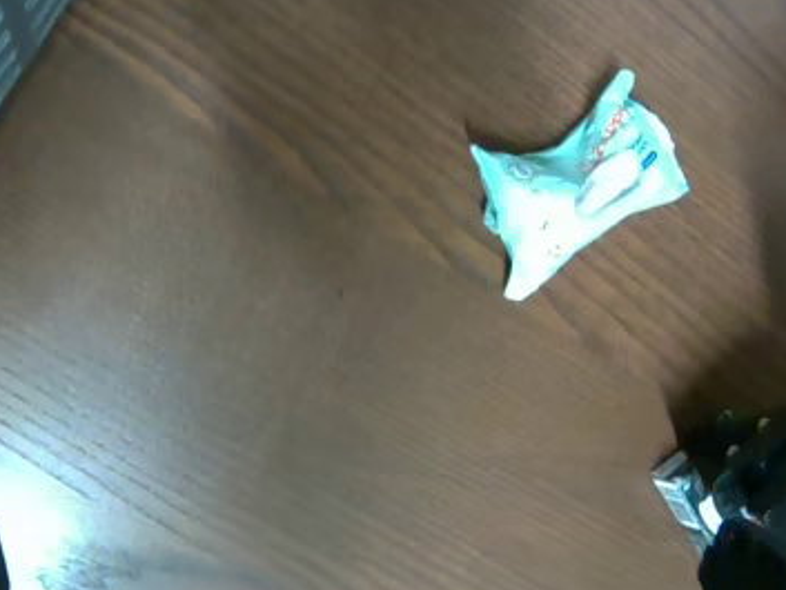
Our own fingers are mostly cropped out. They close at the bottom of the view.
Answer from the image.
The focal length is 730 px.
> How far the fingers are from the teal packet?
approximately 29.3 centimeters
